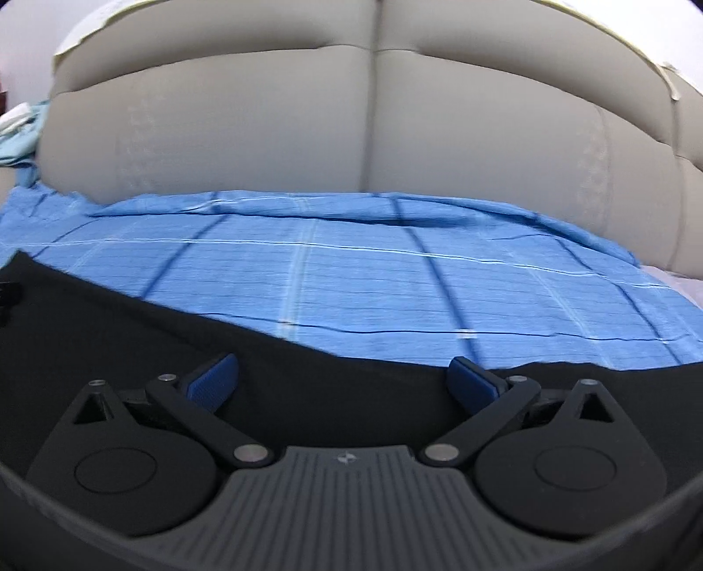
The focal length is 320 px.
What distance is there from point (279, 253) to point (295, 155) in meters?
0.185

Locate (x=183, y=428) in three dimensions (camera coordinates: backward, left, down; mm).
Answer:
(-65, 39, 36)

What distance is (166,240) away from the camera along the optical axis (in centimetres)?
27.3

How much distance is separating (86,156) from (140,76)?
15.7cm

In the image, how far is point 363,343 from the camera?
0.583 feet

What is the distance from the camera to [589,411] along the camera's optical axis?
2.65 inches

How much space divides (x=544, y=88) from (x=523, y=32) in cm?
9.5

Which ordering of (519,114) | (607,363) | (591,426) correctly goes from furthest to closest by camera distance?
(519,114) > (607,363) > (591,426)

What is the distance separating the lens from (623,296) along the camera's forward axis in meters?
0.235

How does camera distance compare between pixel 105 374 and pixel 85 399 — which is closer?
pixel 85 399

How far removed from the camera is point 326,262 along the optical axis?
25.2 cm

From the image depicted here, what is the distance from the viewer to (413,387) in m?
0.123

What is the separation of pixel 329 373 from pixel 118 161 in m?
0.470

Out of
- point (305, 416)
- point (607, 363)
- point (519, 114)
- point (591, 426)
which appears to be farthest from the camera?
point (519, 114)

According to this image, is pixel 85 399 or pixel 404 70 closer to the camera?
pixel 85 399

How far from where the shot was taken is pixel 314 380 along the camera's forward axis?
0.403ft

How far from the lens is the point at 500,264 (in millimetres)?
270

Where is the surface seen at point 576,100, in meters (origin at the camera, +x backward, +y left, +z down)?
(-0.344, -0.344, -0.267)

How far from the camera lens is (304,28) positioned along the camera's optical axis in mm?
361

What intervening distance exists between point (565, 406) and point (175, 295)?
0.217 meters

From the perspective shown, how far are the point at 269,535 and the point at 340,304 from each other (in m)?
0.173

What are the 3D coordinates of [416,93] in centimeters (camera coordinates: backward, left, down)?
(-37.1, -9.0, -24.2)

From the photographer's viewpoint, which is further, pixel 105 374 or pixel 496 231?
pixel 496 231
